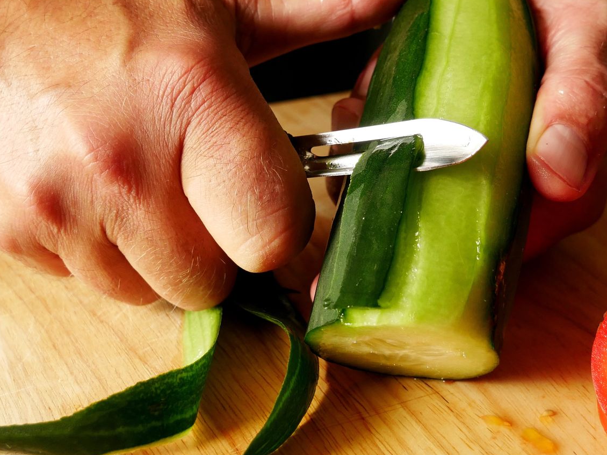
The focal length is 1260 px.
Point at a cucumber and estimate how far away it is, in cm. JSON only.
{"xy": [445, 207], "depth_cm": 38.3}
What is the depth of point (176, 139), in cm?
39.4
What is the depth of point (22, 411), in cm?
39.4
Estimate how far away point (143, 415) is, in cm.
37.1
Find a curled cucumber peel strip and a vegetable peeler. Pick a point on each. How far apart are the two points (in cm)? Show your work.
Curled cucumber peel strip: pixel (159, 400), depth ≈ 37.3 cm
Vegetable peeler: pixel (430, 132), depth ≈ 38.9 cm
Difference across the image ≈ 11.4 cm
Depth difference = 38.9 - 37.3 = 1.6 cm
Total distance = sqrt(difference across the image^2 + depth difference^2) = sqrt(11.4^2 + 1.6^2) = 11.5 cm
